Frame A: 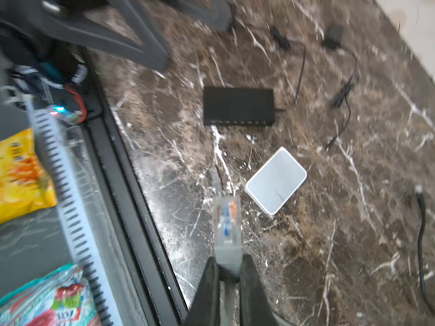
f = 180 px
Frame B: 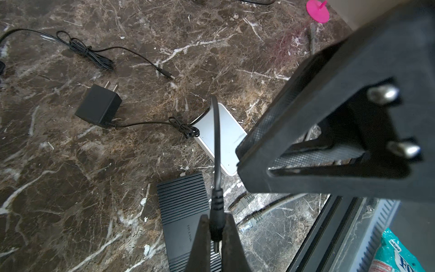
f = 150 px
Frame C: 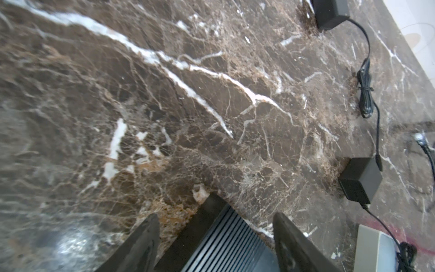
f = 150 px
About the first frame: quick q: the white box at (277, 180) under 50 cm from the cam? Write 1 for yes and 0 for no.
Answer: 1
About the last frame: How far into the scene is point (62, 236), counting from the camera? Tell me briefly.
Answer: Roughly 9.0 cm from the viewpoint.
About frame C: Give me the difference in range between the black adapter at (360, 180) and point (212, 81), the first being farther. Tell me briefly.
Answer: Roughly 4.9 cm farther from the camera.
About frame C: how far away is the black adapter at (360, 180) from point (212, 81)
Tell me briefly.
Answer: 21.4 cm or so.
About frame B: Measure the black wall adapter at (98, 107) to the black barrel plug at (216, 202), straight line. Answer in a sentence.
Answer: They're about 22.0 cm apart.
